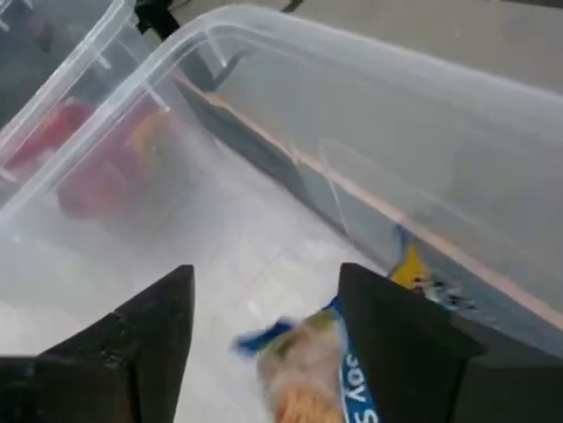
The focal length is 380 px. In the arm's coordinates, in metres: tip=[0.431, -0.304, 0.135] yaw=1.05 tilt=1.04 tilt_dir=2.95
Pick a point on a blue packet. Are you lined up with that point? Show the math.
Blue packet: at (323, 360)
Going straight down, the gripper lands at: (371, 372)
Error right in the image ≈ -0.017 m
Error up in the image ≈ 0.001 m
Image right, in the arm's axes = (cos(yaw), sin(yaw)) = (cos(1.05), sin(1.05)) = (0.498, 0.867)
Image up, in the arm's axes = (-sin(yaw), cos(yaw)) = (-0.867, 0.498)
Move = error right · image right + error up · image up = -0.017 · (0.498, 0.867) + 0.001 · (-0.867, 0.498) = (-0.009, -0.014) m
Goal = tip + move = (0.431, -0.304) + (-0.009, -0.014) = (0.422, -0.318) m
Distance to move = √((-0.009)² + (-0.014)²) = 0.017 m
Lined up (within 0.02 m)? 0.017 < 0.02, so yes
